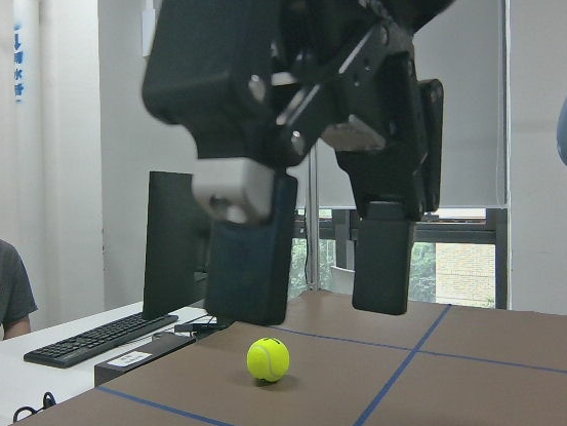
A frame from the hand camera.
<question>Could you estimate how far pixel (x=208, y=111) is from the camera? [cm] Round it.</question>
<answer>about 11cm</answer>
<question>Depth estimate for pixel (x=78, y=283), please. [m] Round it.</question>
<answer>about 2.32m</answer>
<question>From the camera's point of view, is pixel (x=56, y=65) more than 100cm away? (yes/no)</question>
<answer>yes</answer>
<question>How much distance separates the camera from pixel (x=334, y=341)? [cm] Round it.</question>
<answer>about 96cm</answer>
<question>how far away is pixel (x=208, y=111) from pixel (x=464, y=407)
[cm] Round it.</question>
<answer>about 68cm</answer>
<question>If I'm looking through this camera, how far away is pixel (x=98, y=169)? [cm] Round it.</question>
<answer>about 225cm</answer>
